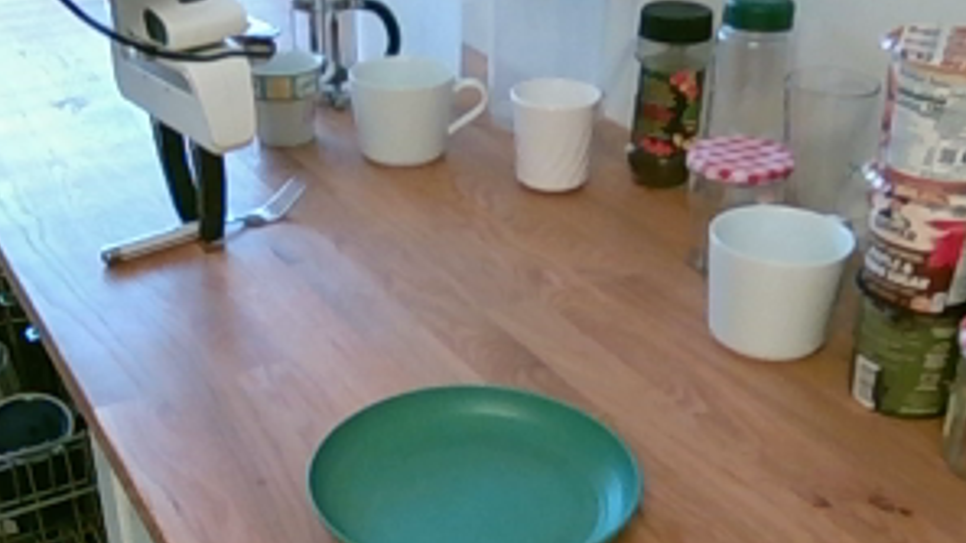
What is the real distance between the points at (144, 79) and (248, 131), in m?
0.13
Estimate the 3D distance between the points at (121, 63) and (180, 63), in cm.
16.6
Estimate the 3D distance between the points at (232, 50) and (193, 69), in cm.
3.6
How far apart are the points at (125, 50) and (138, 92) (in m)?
0.04
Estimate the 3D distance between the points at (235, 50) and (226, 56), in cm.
1.0
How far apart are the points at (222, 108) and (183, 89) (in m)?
0.05
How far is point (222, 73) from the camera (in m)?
0.93
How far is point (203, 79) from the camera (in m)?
0.92
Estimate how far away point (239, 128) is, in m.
0.95
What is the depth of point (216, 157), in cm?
100.4
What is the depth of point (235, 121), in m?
0.94
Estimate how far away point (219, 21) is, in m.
0.92
